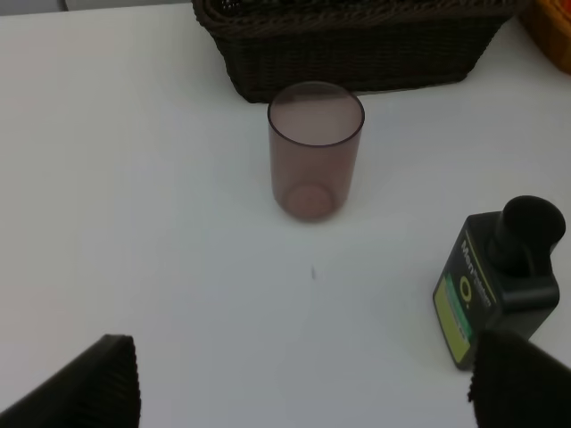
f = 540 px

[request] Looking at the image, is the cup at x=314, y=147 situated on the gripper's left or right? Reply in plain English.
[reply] I'd say right.
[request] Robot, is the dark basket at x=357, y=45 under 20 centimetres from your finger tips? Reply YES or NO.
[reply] NO
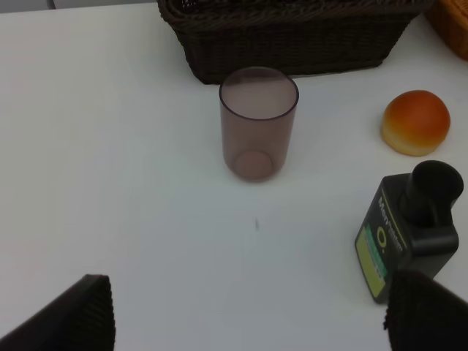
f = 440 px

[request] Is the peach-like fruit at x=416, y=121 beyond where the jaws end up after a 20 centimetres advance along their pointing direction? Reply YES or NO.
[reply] YES
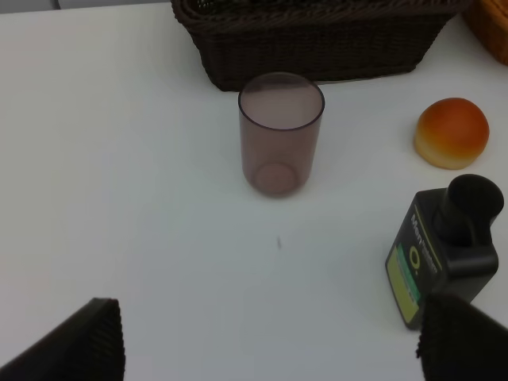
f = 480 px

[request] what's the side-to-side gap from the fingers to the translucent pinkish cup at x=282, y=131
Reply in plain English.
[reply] Around 1.5 centimetres to the right.
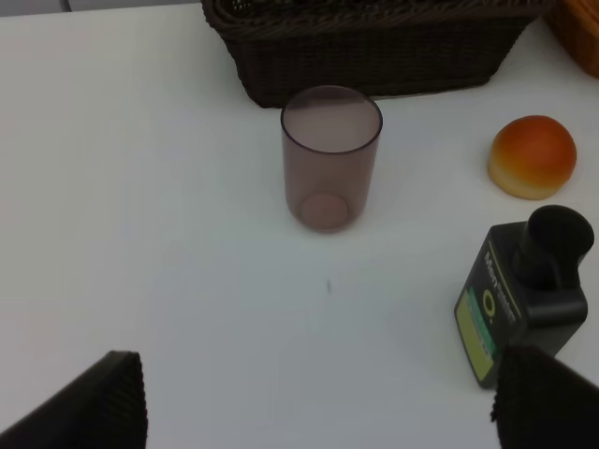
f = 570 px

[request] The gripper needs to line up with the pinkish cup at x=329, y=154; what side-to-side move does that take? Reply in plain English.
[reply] Something like 1.4 centimetres to the right.
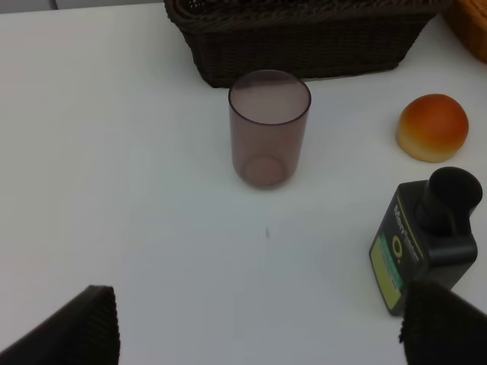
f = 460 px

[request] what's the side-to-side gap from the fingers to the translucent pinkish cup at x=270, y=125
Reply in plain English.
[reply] That's 1.5 centimetres to the right.
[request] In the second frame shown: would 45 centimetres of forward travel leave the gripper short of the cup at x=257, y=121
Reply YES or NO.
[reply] NO
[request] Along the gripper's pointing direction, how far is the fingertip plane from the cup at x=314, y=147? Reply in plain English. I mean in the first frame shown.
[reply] Approx. 23.7 centimetres.
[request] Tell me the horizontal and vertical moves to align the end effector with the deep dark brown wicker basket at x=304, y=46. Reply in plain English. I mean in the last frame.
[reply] That's 5.8 centimetres to the right and 2.0 centimetres up.
